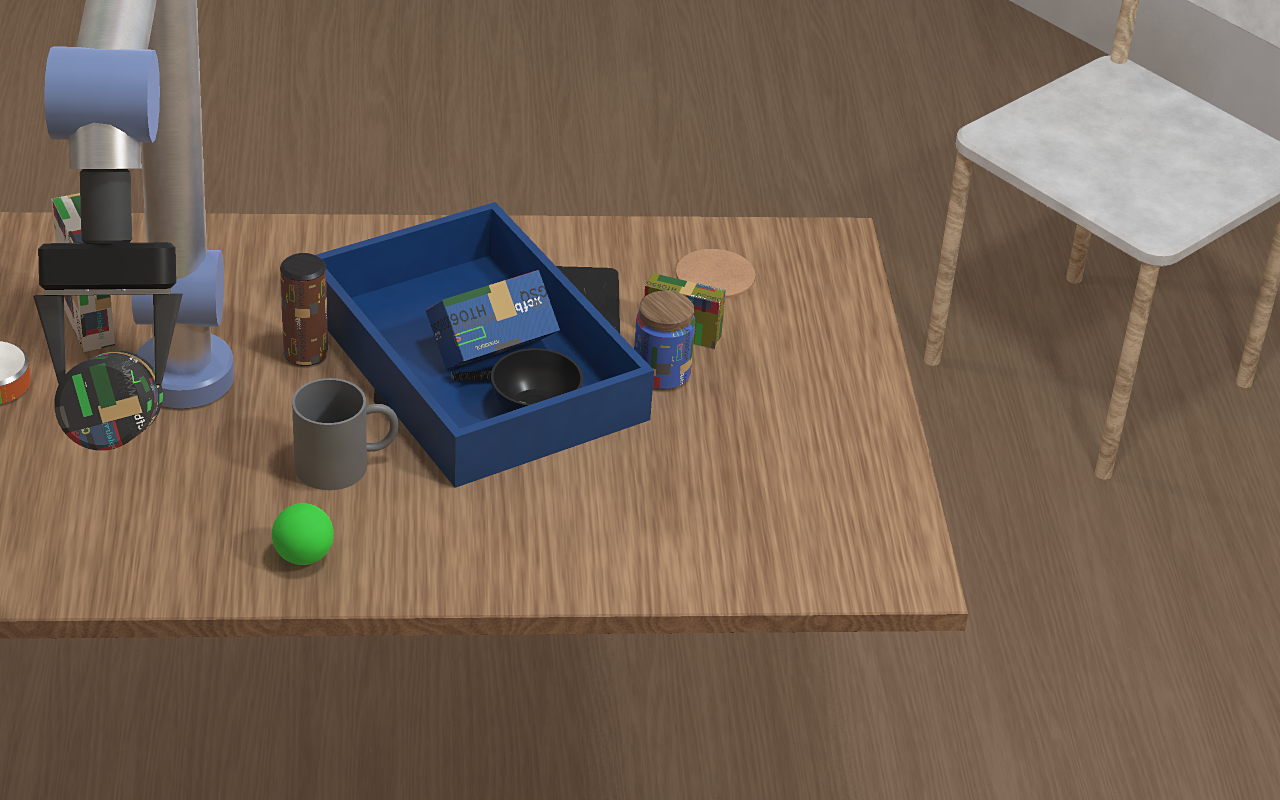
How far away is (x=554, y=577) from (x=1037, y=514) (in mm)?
1501

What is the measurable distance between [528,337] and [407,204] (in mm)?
1680

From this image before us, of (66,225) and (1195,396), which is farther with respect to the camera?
(1195,396)

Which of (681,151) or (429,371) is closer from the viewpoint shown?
(429,371)

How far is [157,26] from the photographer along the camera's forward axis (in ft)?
8.98

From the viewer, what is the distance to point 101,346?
3.06m

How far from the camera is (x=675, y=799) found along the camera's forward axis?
359.7 cm

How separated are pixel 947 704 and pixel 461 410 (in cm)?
110.0

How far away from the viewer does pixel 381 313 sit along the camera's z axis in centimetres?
314.2

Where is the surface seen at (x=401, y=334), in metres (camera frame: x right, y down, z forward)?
(-0.289, -0.079, 3.112)

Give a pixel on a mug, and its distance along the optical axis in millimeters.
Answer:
(334, 433), 2838 millimeters

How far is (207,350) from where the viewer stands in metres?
2.98

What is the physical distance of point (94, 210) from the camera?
7.904ft

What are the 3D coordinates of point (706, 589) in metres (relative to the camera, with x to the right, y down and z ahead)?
(0.073, 0.207, 2.799)

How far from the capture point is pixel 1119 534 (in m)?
4.08

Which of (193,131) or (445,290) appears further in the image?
(445,290)

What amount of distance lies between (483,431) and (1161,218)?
1.50 metres

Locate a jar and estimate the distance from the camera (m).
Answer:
(108, 400), 2.379 m

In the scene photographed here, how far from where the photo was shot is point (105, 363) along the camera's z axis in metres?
2.38
